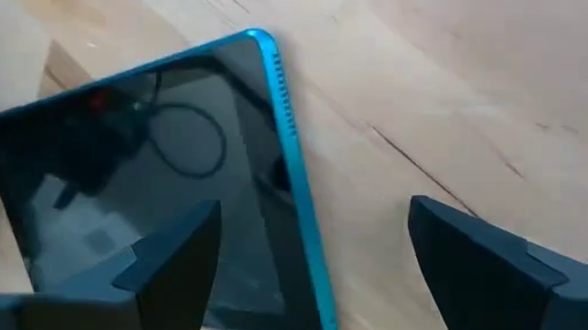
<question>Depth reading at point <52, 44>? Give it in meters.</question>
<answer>0.17 metres</answer>
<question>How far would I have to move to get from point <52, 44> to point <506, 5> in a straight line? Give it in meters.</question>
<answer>0.18 metres</answer>
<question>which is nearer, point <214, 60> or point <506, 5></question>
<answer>point <506, 5></answer>
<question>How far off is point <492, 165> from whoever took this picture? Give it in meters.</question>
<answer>0.10 metres</answer>
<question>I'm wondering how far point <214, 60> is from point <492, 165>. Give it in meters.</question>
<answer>0.09 metres</answer>
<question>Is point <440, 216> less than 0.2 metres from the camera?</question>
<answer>yes</answer>
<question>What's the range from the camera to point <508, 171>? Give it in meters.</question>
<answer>0.10 metres</answer>
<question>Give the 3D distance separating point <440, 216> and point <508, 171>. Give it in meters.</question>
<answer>0.03 metres</answer>
